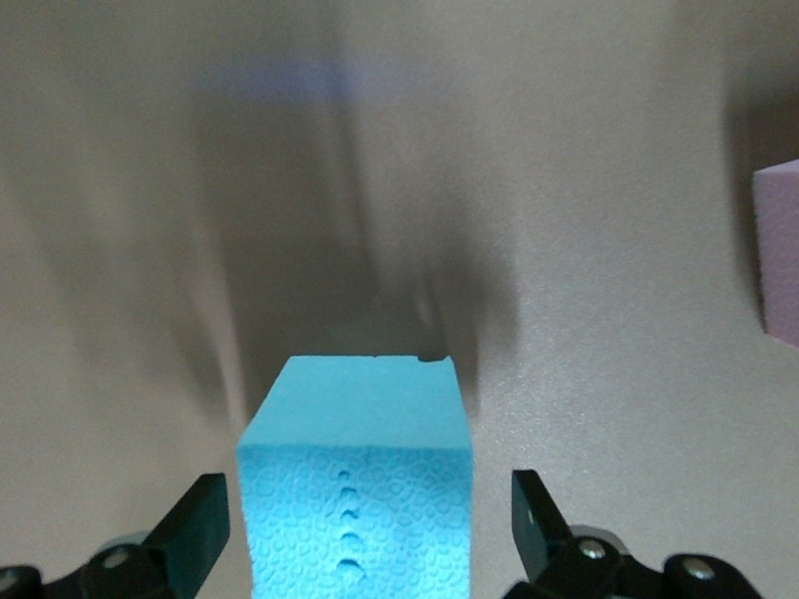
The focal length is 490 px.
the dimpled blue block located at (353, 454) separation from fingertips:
0.053 metres
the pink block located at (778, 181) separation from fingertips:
0.163 metres
